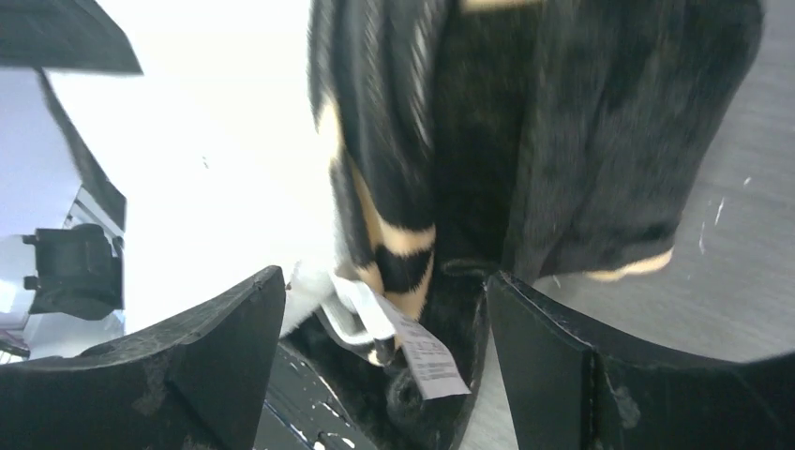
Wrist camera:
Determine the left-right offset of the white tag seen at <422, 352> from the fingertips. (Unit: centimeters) right: 1.6 cm
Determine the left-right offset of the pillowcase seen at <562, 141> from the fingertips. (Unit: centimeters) right: 6.3 cm
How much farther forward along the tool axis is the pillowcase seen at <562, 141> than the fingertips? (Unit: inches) 1.3 in
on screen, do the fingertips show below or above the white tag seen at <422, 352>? above
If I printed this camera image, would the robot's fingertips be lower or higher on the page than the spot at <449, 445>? higher
